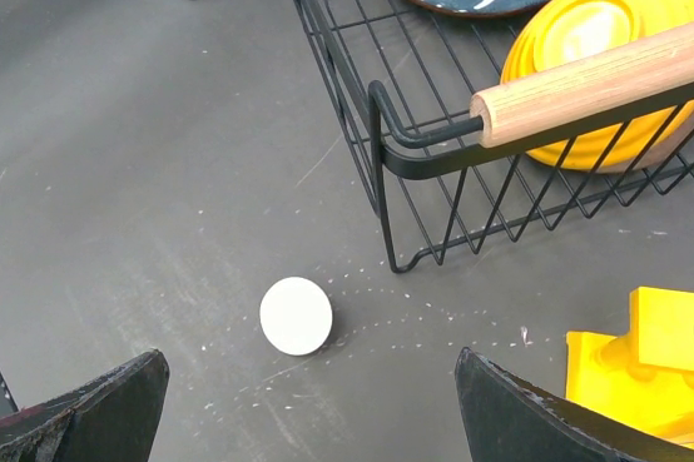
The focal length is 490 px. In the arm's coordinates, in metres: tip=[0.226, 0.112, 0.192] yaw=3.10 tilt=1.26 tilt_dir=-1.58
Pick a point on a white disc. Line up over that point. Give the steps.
White disc: pixel (296, 308)
Spot straight below the gripper: (343, 435)
Gap right in the picture ≈ -0.029 m
Gap up in the picture ≈ 0.083 m
Picture right, in the arm's axes = (cos(yaw), sin(yaw)) = (cos(3.10), sin(3.10)) = (-0.999, 0.042)
Picture up, in the arm's axes = (-sin(yaw), cos(yaw)) = (-0.042, -0.999)
Move = gap right × picture right + gap up × picture up = -0.029 × (-0.999, 0.042) + 0.083 × (-0.042, -0.999) = (0.025, -0.084) m
Target = tip + move = (0.226, 0.112) + (0.025, -0.084) = (0.251, 0.028) m
Distance to move = √(0.025² + (-0.084)²) = 0.088 m
Lined up to begin with (within 0.02 m)? 0.088 ≥ 0.02, so no
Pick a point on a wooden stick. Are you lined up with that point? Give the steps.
Wooden stick: pixel (539, 102)
Spot straight below the gripper: (343, 435)
Gap right in the picture ≈ 0.074 m
Gap up in the picture ≈ 0.079 m
Picture right, in the arm's axes = (cos(yaw), sin(yaw)) = (cos(3.10), sin(3.10)) = (-0.999, 0.042)
Picture up, in the arm's axes = (-sin(yaw), cos(yaw)) = (-0.042, -0.999)
Move = gap right × picture right + gap up × picture up = 0.074 × (-0.999, 0.042) + 0.079 × (-0.042, -0.999) = (-0.077, -0.076) m
Target = tip + move = (0.226, 0.112) + (-0.077, -0.076) = (0.149, 0.036) m
Distance to move = √((-0.077)² + (-0.076)²) = 0.108 m
Lined up (within 0.02 m)? 0.108 ≥ 0.02, so no
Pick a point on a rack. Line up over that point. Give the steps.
Rack: pixel (405, 66)
Spot straight below the gripper: (343, 435)
Gap right in the picture ≈ 0.057 m
Gap up in the picture ≈ 0.294 m
Picture right, in the arm's axes = (cos(yaw), sin(yaw)) = (cos(3.10), sin(3.10)) = (-0.999, 0.042)
Picture up, in the arm's axes = (-sin(yaw), cos(yaw)) = (-0.042, -0.999)
Move = gap right × picture right + gap up × picture up = 0.057 × (-0.999, 0.042) + 0.294 × (-0.042, -0.999) = (-0.069, -0.291) m
Target = tip + move = (0.226, 0.112) + (-0.069, -0.291) = (0.157, -0.179) m
Distance to move = √((-0.069)² + (-0.291)²) = 0.299 m
Lined up to begin with (within 0.02 m)? 0.299 ≥ 0.02, so no
